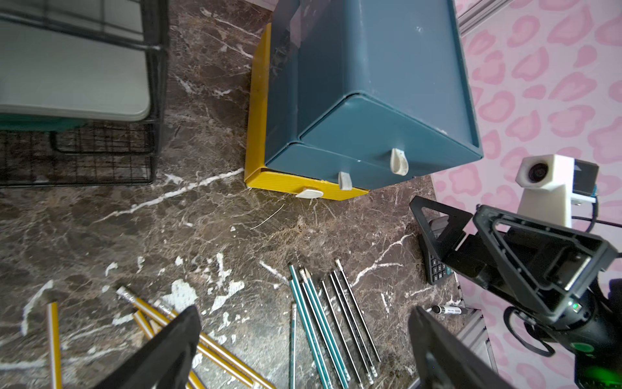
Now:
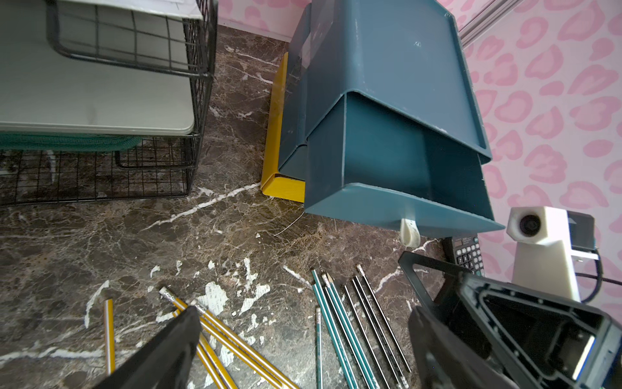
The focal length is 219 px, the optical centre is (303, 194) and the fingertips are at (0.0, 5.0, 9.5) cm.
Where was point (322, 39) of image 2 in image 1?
[317, 18]
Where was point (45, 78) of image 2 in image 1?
out of view
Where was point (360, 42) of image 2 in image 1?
[364, 30]
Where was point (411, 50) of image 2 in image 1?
[413, 37]
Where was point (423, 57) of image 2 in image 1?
[423, 45]
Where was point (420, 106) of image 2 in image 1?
[418, 106]
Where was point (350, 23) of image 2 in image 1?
[353, 5]
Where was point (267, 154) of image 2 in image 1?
[249, 143]
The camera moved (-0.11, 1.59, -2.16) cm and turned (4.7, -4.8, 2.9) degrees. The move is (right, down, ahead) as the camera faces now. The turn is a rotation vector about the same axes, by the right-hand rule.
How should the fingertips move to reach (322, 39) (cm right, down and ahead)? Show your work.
In image 1: (317, 18)
Lens distortion: small
Corrected for the turn = (317, 18) rotated by (-4.7, 4.8, -2.9) degrees = (326, 44)
Disparity in y = 44 - 39 = 5 px, too small to triangulate
Depth by eye ≈ 21.5 cm
Right of the camera ≈ 1.8 cm
Down from the camera ≈ -14.3 cm
From the fingertips = (right, down, depth) - fingertips = (1.8, -14.3, 21.5) - (0.0, 5.0, 9.5) = (1.8, -19.3, 12.0) cm
Between the fingers? no
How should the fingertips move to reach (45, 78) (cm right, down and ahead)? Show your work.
In image 1: out of view, so can't triangulate
Depth by eye ≈ 12.6 cm
Right of the camera ≈ -15.0 cm
Down from the camera ≈ -6.3 cm
From the fingertips = (right, down, depth) - fingertips = (-15.0, -6.3, 12.6) - (0.0, 5.0, 9.5) = (-15.0, -11.3, 3.1) cm
Between the fingers? no
